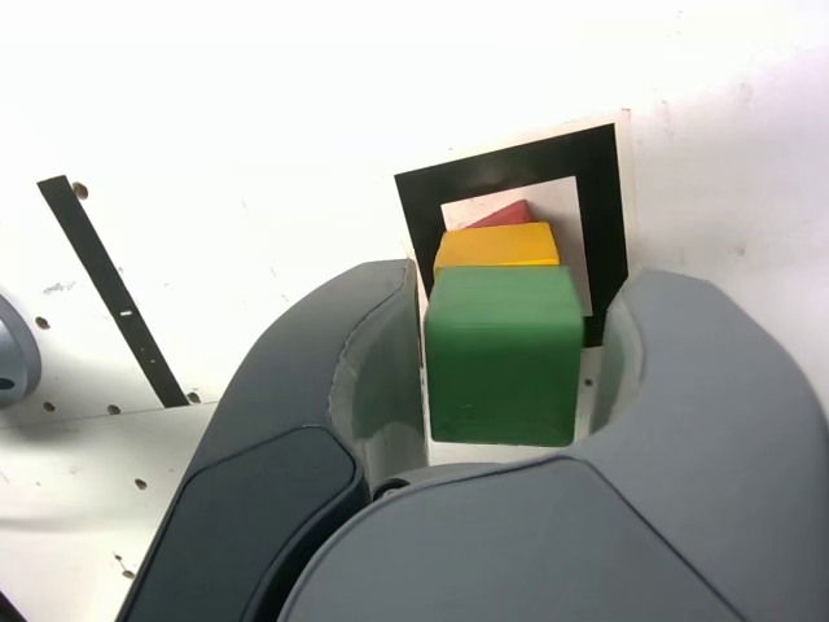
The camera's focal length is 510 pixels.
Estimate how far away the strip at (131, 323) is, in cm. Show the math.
True size: about 14.9 cm
Opposite edges: (50, 179), (178, 406)
Size in the image = sqrt((178 - 50)^2 + (406 - 179)^2) = 261 px
Depth = focal length * true size / size in the image = 510 * 14.9 / 261 = 29.1 cm
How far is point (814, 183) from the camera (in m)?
0.21
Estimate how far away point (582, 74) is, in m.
0.20
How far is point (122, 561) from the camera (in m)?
0.42
